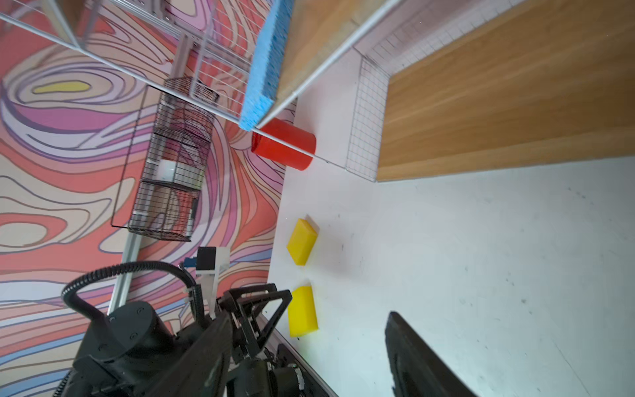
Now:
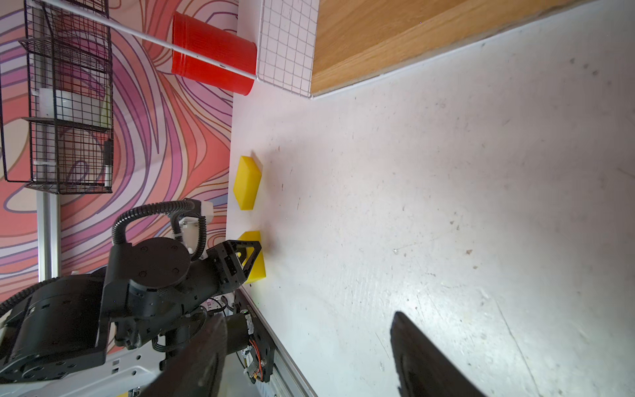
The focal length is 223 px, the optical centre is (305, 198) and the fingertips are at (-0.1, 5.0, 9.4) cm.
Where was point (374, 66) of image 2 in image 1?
[435, 170]
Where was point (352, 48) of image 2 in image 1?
[414, 156]
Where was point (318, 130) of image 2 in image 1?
[383, 206]
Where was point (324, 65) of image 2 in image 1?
[389, 163]
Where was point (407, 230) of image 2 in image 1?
[470, 285]
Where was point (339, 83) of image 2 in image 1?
[403, 176]
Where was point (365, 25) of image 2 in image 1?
[425, 144]
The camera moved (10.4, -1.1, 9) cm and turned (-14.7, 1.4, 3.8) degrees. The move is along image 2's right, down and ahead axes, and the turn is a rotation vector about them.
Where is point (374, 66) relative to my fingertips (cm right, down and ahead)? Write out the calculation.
Same point in image 1: (435, 170)
Lens distortion: small
With the camera's turn undone = (435, 170) rotated by (14.7, -1.4, -3.8) degrees = (433, 100)
Shift in x = 433 - 374 = 59 px
Pixels from centre = 433 - 305 = 128 px
Depth = (focal length · move right - pixels from centre · move ahead) / shift = (223 · 10.4 - 128 · 9) / 59 = (2319.2 - 1152) / 59 = 1167.2 / 59 = 19.8 cm
Right of the camera ≈ 6.2 cm
Down from the camera ≈ -11.0 cm
Offset = (right, down, depth) - fingertips = (6.2, -11.0, 19.8) - (-0.1, 5.0, 9.4) = (6.3, -16.0, 10.4) cm
Would the fingertips close on that exact spot? no
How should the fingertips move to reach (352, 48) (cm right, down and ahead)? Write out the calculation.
Same point in image 1: (414, 156)
Lens distortion: small
With the camera's turn undone = (414, 156) rotated by (14.7, -1.4, -3.8) degrees = (412, 85)
Shift in x = 412 - 352 = 60 px
Pixels from centre = 412 - 305 = 107 px
Depth = (focal length · move right - pixels from centre · move ahead) / shift = (223 · 10.4 - 107 · 9) / 60 = (2319.2 - 963) / 60 = 1356.2 / 60 = 22.6 cm
Right of the camera ≈ 4.8 cm
Down from the camera ≈ -14.2 cm
Offset = (right, down, depth) - fingertips = (4.8, -14.2, 22.6) - (-0.1, 5.0, 9.4) = (4.9, -19.2, 13.2) cm
Would the fingertips close on that exact spot? no
